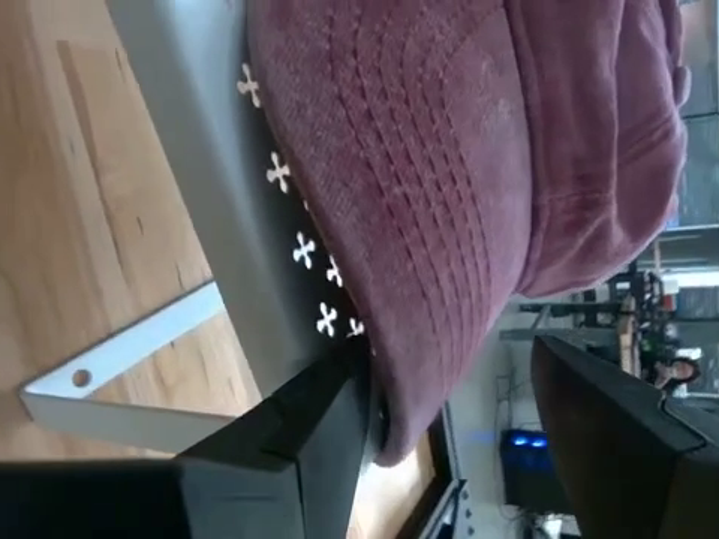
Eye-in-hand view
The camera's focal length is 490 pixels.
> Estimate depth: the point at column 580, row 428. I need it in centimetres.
~7.9 centimetres
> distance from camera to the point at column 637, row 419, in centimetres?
~6.3 centimetres
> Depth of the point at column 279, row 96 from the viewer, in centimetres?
~8.9 centimetres
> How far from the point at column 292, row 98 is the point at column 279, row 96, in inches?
~0.1 inches
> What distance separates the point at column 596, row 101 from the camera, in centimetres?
~12.9 centimetres
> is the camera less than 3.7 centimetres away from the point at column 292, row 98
no
